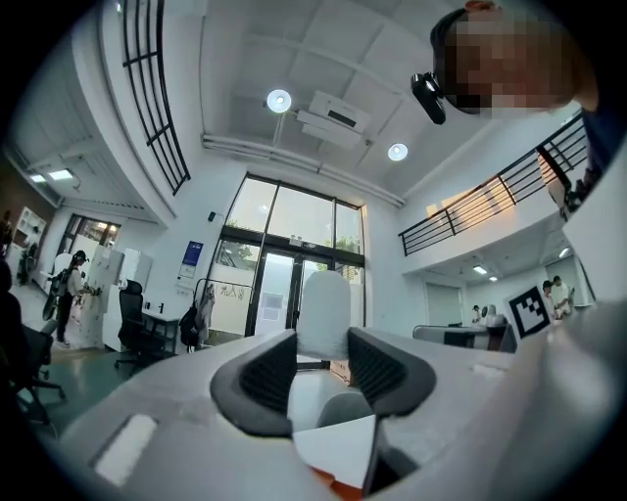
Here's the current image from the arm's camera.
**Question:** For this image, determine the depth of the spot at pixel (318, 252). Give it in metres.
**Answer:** The spot at pixel (318, 252) sits about 3.264 metres away.

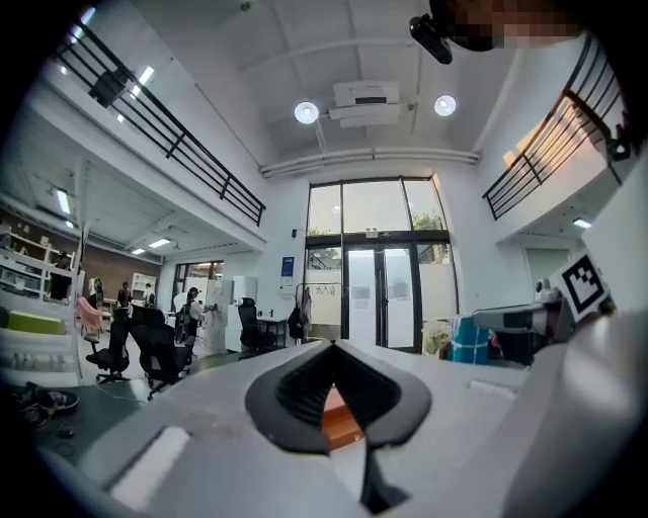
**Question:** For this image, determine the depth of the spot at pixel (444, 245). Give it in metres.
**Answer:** The spot at pixel (444, 245) sits about 2.983 metres away.

